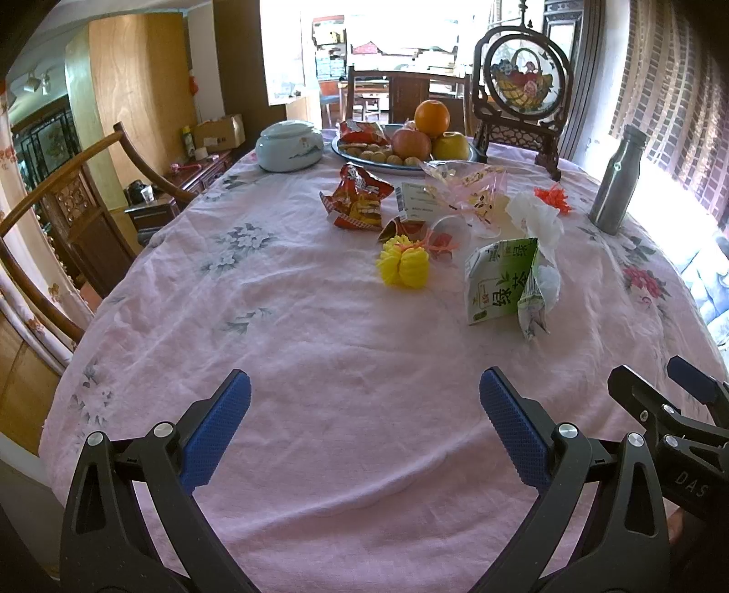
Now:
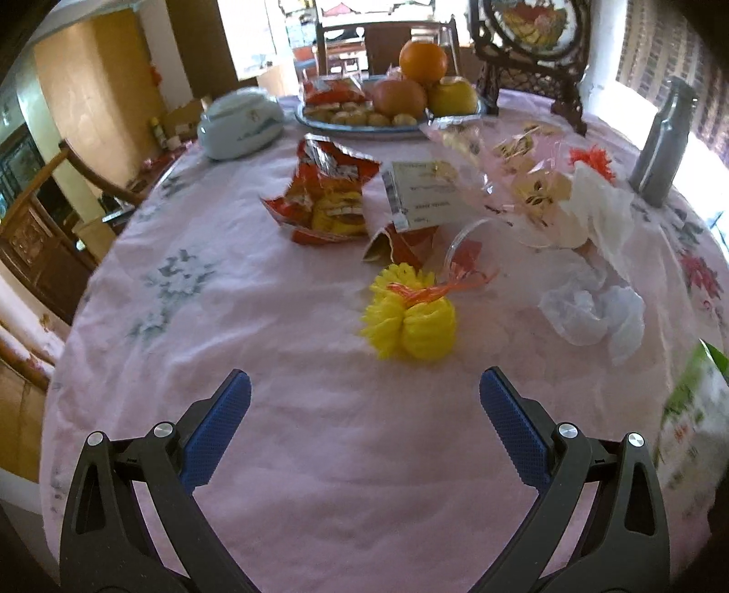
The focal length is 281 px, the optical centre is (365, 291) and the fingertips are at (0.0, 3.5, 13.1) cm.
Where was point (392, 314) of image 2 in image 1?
[394, 254]
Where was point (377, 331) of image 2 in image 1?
[385, 263]
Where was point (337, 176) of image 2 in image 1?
[366, 190]
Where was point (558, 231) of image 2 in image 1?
[498, 227]
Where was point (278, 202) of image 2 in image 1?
[329, 198]
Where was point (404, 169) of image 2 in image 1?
[408, 187]
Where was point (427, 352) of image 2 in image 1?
[413, 277]
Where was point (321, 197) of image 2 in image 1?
[356, 201]
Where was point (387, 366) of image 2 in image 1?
[389, 291]
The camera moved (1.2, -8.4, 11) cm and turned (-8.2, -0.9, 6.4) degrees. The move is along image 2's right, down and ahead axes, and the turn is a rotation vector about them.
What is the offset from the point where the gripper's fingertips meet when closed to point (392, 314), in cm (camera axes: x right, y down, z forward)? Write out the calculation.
Same point in image 1: (394, 254)
Lens distortion: small
Corrected for the turn = (394, 254) rotated by (8.2, 0.9, -6.4) degrees = (393, 209)
Shift in y = 209 - 314 = -105 px
Pixels from centre = 209 - 291 = -82 px
Depth = (focal length × move down - pixels from centre × move ahead) / shift = (281 × (-8.4) - (-82) × 11) / (-105) = (-2360.4 - (-902)) / (-105) = -1458.4 / (-105) = 13.9 cm
Right of the camera = (x - centre x) × depth / focal length = (392 - 365) × 13.9 / 281 = 1.3 cm
Down from the camera = (y - centre y) × depth / focal length = (314 - 291) × 13.9 / 281 = 1.1 cm
Offset = (right, down, depth) - fingertips = (1.3, 1.1, 13.9) - (0.0, 3.5, 13.1) = (1.3, -2.4, 0.8) cm
Is that point where the fingertips would close? no
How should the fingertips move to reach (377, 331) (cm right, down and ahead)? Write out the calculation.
Same point in image 1: (385, 263)
Lens distortion: small
Corrected for the turn = (385, 263) rotated by (8.2, 0.9, -6.4) degrees = (384, 219)
Shift in y = 219 - 331 = -112 px
Pixels from centre = 219 - 291 = -72 px
Depth = (focal length × move down - pixels from centre × move ahead) / shift = (281 × (-8.4) - (-72) × 11) / (-112) = (-2360.4 - (-792)) / (-112) = -1568.4 / (-112) = 14.0 cm
Right of the camera = (x - centre x) × depth / focal length = (377 - 365) × 14.0 / 281 = 0.6 cm
Down from the camera = (y - centre y) × depth / focal length = (331 - 291) × 14.0 / 281 = 2.0 cm
Offset = (right, down, depth) - fingertips = (0.6, 2.0, 14.0) - (0.0, 3.5, 13.1) = (0.6, -1.5, 0.9) cm
Is that point where the fingertips would close? maybe
